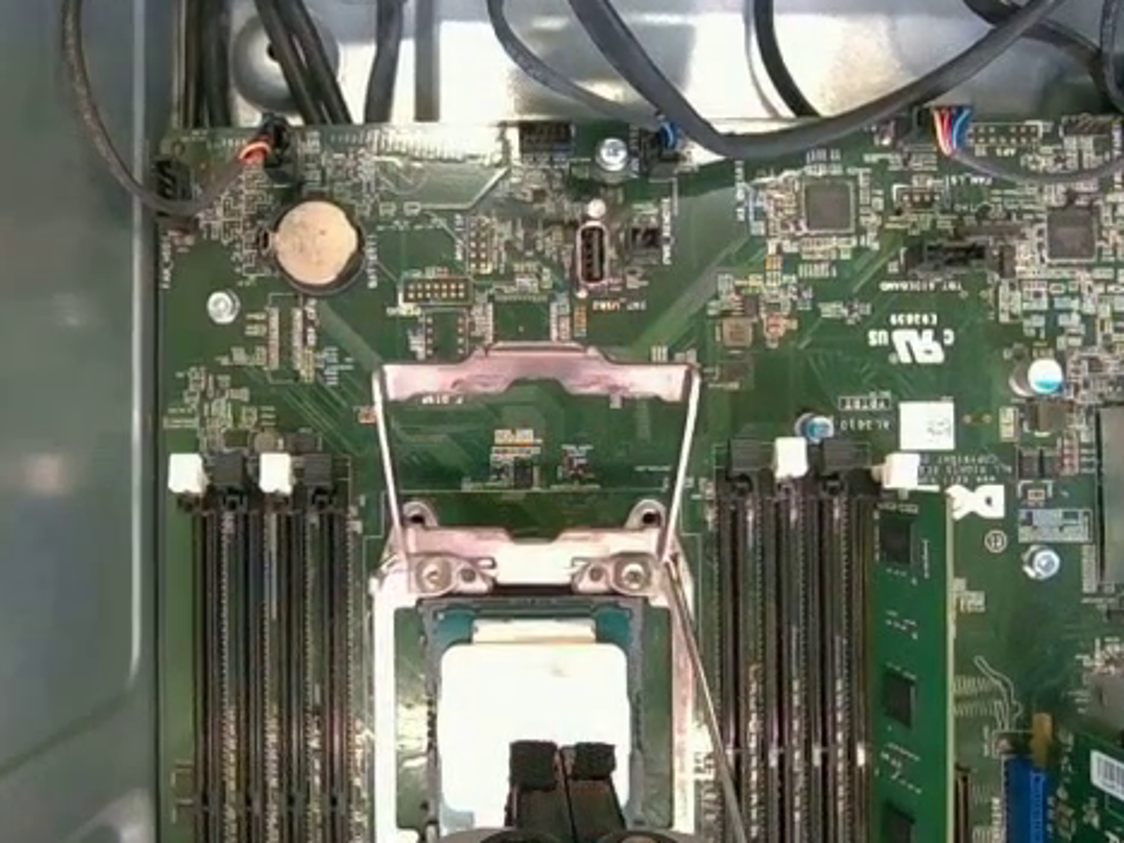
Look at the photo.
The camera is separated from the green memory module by 20.2 cm.
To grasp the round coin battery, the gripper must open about 2.0 cm.
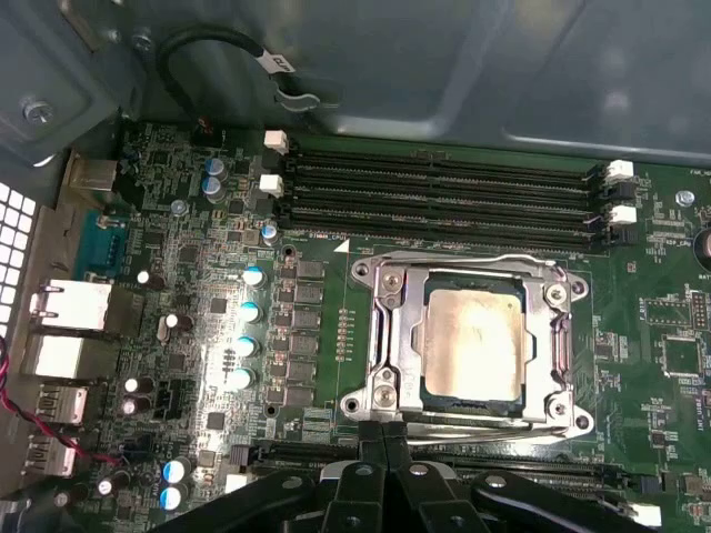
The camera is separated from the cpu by 17.5 cm.
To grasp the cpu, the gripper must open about 4.0 cm.
